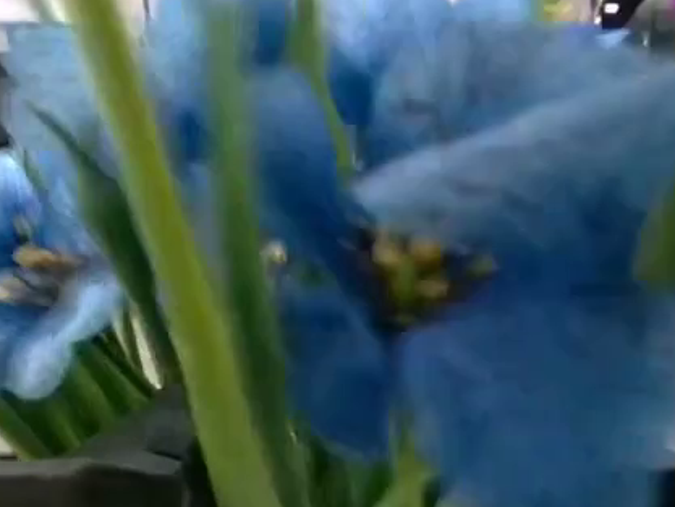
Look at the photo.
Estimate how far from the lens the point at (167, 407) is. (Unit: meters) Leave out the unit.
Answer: 0.07
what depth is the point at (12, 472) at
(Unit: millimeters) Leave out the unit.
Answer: 33
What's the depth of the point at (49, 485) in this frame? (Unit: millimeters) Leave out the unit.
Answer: 33
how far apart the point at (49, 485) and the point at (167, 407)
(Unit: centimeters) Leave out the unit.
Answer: 4
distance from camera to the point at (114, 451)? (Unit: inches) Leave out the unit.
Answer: 2
